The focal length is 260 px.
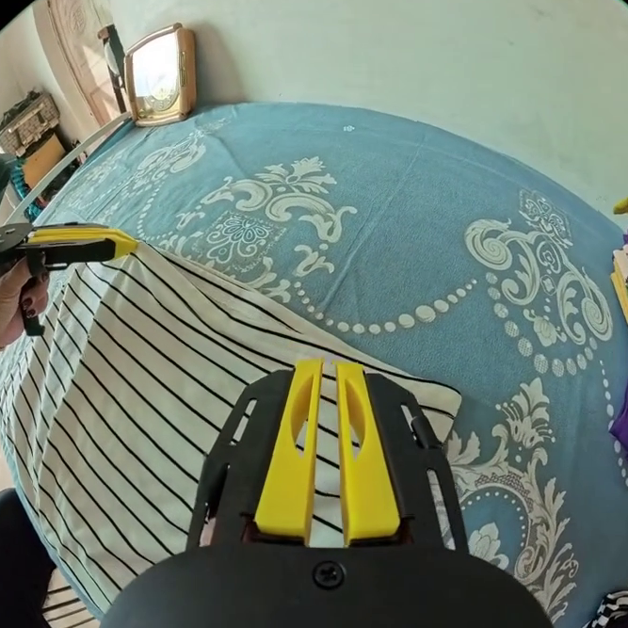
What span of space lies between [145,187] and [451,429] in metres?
0.747

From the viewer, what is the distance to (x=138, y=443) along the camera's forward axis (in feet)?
0.721

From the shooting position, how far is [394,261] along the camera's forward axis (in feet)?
1.062

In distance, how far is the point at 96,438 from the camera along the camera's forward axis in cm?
22.7

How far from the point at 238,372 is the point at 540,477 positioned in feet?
1.071

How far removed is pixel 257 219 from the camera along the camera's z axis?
1.293 ft

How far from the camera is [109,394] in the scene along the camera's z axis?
0.830ft

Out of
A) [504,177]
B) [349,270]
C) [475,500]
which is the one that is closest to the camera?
[475,500]

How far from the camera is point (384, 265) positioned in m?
0.321

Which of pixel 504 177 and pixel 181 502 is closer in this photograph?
pixel 181 502

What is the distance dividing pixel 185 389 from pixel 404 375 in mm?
219

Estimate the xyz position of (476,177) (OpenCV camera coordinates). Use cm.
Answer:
(29.2, -26.9, 41.3)

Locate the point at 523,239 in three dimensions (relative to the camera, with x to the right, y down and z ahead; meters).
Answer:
(0.318, -0.133, 0.331)

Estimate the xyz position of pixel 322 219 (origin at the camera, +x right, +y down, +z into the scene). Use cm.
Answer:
(1.1, -13.5, 37.4)

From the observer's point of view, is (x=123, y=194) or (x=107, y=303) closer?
(x=107, y=303)

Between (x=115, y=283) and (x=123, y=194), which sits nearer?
(x=115, y=283)

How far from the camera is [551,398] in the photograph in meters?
0.208

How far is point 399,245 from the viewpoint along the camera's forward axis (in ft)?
1.103

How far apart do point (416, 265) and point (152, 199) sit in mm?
536

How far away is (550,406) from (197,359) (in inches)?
15.25

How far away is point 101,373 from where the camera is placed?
0.888 ft

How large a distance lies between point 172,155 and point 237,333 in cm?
64.1

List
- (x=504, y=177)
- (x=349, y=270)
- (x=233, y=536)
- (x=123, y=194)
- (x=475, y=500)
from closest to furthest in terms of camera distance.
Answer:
(x=233, y=536)
(x=475, y=500)
(x=349, y=270)
(x=504, y=177)
(x=123, y=194)
